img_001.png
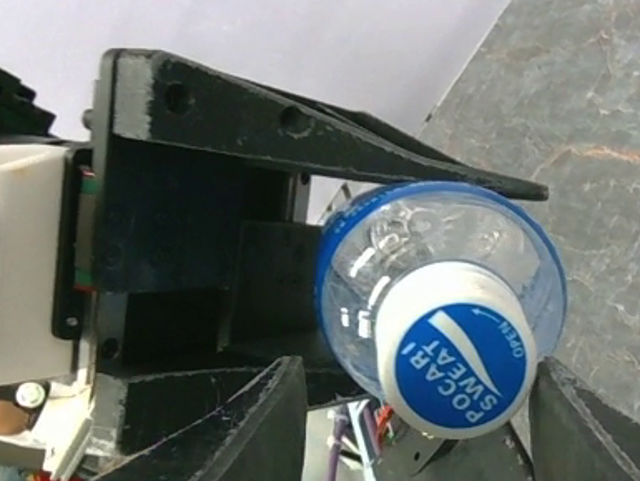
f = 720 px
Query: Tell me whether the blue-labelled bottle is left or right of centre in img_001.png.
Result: Right.
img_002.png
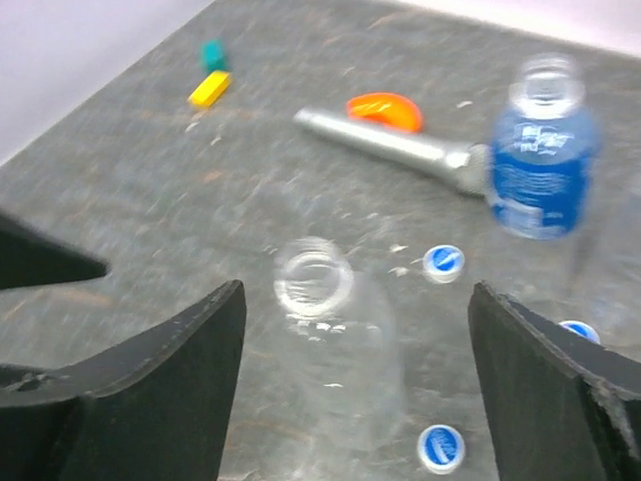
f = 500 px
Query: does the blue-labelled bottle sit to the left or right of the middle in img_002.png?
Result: Right.
